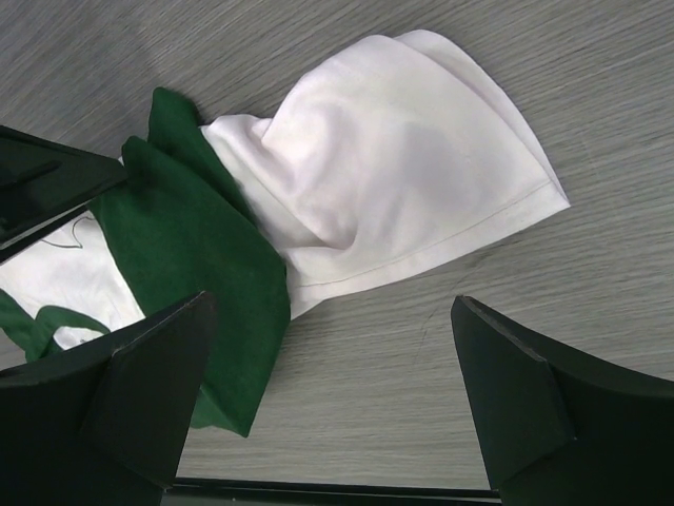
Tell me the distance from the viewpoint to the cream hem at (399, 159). Maybe 22.3 cm.
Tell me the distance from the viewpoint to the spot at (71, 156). Maybe 22.6 cm.
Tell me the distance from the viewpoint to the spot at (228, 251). Maybe 23.7 cm.
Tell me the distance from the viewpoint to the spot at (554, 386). Maybe 7.9 cm.
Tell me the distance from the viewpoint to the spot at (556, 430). Maybe 7.8 cm.
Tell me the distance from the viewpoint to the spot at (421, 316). Maybe 24.9 cm.
